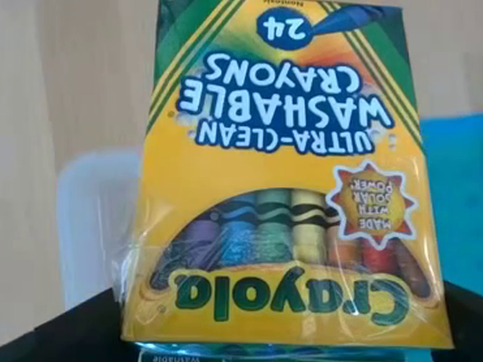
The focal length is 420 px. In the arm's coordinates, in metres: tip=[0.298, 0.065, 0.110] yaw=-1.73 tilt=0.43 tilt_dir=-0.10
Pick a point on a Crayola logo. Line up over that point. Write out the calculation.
Crayola logo: at (281, 296)
Going straight down, the gripper lands at: (279, 295)
Gap right in the image ≈ -0.001 m
Gap up in the image ≈ 0.002 m
Image right, in the arm's axes = (cos(yaw), sin(yaw)) = (cos(-1.73), sin(-1.73)) = (-0.159, -0.987)
Image up, in the arm's axes = (-sin(yaw), cos(yaw)) = (0.987, -0.159)
Move = gap right · image right + gap up · image up = -0.001 · (-0.159, -0.987) + 0.002 · (0.987, -0.159) = (0.002, 0.001) m
Target = tip + move = (0.298, 0.065) + (0.002, 0.001) = (0.300, 0.066) m
Distance to move = √(0.002² + 0.001²) = 0.002 m
Already lined up (within 0.02 m)? 0.002 < 0.02, so yes
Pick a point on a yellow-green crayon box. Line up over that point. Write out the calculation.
Yellow-green crayon box: at (281, 185)
Going straight down, the gripper lands at: (279, 295)
Gap right in the image ≈ -0.001 m
Gap up in the image ≈ 0.027 m
Image right, in the arm's axes = (cos(yaw), sin(yaw)) = (cos(-1.73), sin(-1.73)) = (-0.159, -0.987)
Image up, in the arm's axes = (-sin(yaw), cos(yaw)) = (0.987, -0.159)
Move = gap right · image right + gap up · image up = -0.001 · (-0.159, -0.987) + 0.027 · (0.987, -0.159) = (0.027, -0.003) m
Target = tip + move = (0.298, 0.065) + (0.027, -0.003) = (0.325, 0.062) m
Distance to move = √(0.027² + (-0.003)²) = 0.027 m
Already lined up (within 0.02 m)? 0.027 ≥ 0.02, so no
